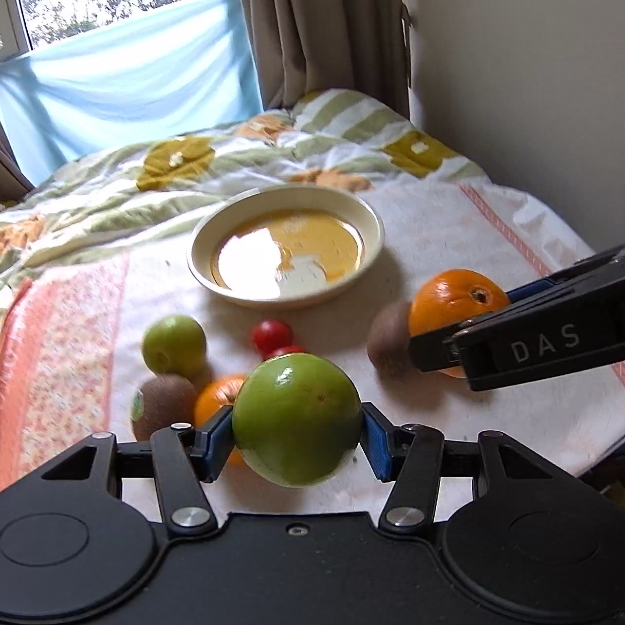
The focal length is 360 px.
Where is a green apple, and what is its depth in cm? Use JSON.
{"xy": [297, 419], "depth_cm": 11.5}
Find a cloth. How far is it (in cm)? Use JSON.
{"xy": [323, 39], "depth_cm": 98.0}
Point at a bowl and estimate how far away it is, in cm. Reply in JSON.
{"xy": [288, 197], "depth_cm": 42.4}
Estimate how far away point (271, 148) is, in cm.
87.9
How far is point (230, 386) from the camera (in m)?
0.231
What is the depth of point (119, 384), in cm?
29.8
